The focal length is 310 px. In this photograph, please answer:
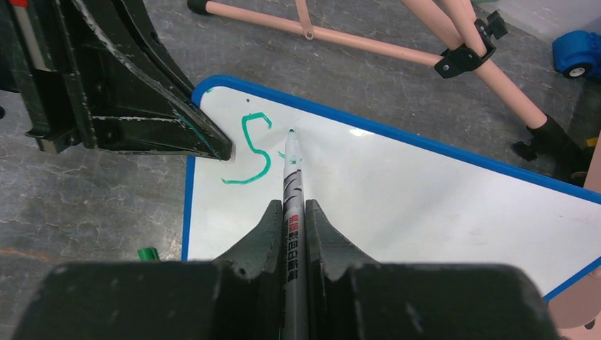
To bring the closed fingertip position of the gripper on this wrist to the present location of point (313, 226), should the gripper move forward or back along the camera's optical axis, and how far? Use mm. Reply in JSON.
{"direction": "back", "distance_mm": 47}

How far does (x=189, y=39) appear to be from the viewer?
370 millimetres

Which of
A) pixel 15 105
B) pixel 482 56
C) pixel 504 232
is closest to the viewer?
pixel 504 232

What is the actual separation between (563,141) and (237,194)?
1.195 feet

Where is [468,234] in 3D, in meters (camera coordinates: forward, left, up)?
(0.221, -0.123, -0.046)

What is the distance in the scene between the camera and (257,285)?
4.1cm

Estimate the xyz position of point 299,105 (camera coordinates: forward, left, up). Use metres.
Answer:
(0.179, 0.000, 0.039)

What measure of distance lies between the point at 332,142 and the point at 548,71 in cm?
40.7

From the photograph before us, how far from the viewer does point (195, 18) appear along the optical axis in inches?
14.81

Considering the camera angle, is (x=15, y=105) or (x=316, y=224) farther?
(x=15, y=105)

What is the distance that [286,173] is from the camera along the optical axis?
156 mm

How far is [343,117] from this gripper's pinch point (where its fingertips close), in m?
0.06

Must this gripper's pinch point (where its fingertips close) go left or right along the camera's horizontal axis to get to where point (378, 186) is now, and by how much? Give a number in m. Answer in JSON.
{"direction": "right", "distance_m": 0.055}

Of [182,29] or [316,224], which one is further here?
[182,29]

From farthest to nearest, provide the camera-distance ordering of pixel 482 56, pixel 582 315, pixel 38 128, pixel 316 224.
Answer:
1. pixel 482 56
2. pixel 582 315
3. pixel 38 128
4. pixel 316 224

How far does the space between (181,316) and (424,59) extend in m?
0.36

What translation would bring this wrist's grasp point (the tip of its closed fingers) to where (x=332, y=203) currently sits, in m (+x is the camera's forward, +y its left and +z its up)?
(0.072, -0.026, -0.006)

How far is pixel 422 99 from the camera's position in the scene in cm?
38.5

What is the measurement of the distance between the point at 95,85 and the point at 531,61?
507 mm

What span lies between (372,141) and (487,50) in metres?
0.20

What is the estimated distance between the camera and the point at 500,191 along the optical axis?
0.20 meters

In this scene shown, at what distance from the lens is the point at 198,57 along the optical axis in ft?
1.20

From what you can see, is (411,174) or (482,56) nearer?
(411,174)

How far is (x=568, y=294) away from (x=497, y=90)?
204 millimetres

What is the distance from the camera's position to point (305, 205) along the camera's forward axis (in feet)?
0.43

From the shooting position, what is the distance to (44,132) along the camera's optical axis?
16.5 centimetres

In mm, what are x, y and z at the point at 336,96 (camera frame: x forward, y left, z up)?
(374, -46, 91)
